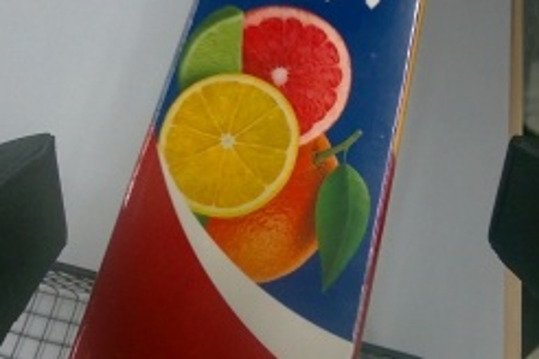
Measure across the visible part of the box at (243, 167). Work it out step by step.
True size ~ 5.3 cm
Edge pixels: (144, 147), (387, 197)
Apparent size = sqrt((387 - 144)**2 + (197 - 147)**2) = 248 px
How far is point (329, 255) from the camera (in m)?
0.095
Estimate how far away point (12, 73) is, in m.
0.345
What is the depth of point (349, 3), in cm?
10.9
